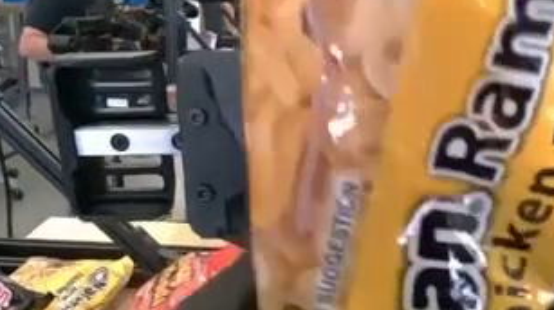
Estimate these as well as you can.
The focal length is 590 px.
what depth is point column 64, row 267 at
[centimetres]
59.1
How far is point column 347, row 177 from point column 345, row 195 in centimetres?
0.2
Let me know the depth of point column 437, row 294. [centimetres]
7.2
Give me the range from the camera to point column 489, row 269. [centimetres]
7.0
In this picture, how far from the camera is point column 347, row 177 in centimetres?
7.2
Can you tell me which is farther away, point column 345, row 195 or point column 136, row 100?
point column 136, row 100
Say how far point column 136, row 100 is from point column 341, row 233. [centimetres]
15.3
